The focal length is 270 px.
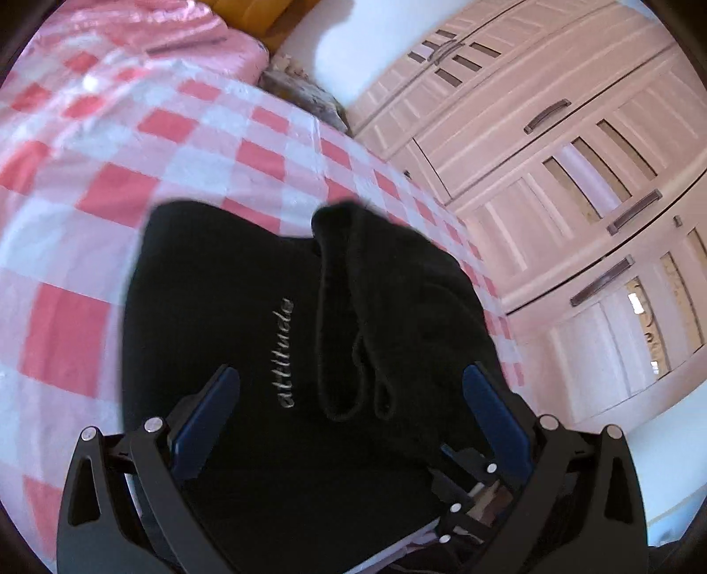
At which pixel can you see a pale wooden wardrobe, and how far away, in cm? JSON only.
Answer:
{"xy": [553, 155], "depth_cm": 54.7}

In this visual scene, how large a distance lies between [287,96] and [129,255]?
1351 millimetres

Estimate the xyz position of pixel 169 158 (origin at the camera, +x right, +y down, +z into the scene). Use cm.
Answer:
(-14.8, -10.7, 16.4)

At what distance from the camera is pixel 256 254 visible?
0.169m

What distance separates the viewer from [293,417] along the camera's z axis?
0.446 ft

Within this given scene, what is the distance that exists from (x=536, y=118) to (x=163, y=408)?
1023 millimetres

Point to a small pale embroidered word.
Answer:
[285, 353]

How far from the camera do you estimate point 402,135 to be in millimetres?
1042

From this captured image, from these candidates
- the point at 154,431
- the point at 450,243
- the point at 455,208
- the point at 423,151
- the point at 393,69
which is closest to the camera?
the point at 154,431

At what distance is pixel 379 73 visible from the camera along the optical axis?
1324mm

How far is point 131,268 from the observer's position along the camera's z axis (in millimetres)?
118

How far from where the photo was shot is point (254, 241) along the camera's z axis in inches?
6.75

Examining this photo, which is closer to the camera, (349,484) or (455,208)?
(349,484)

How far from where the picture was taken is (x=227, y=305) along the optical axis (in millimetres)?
138

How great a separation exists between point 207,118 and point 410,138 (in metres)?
0.993

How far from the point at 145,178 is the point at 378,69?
5.835ft

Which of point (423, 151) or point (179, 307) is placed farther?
point (423, 151)

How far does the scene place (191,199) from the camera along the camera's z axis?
6.48 inches

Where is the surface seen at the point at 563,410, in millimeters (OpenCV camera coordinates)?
(484, 273, 439)
